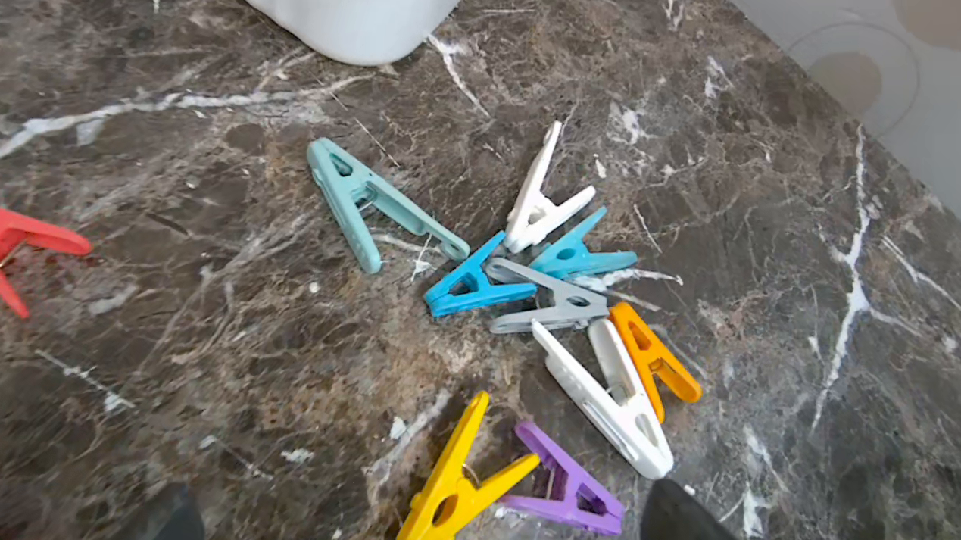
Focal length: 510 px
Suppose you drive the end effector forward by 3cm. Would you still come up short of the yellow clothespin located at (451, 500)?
yes
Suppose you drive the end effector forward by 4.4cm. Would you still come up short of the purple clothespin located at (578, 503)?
yes
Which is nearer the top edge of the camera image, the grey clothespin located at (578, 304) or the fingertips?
The grey clothespin located at (578, 304) is closer to the top edge than the fingertips.
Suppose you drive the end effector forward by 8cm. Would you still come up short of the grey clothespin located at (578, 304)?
yes
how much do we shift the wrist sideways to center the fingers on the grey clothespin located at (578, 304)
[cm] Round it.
From here, 7cm right.
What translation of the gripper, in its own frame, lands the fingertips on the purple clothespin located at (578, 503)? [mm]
It's 61mm right, 90mm down and 66mm forward in the gripper's frame.
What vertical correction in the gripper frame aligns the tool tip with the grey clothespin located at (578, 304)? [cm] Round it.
The TCP, moving up or down in the tool frame to center on the grey clothespin located at (578, 304), needs to go 5cm down.
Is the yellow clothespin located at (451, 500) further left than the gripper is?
no
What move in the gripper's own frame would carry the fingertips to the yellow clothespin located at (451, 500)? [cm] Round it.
You'd move 1cm right, 7cm down and 5cm forward.
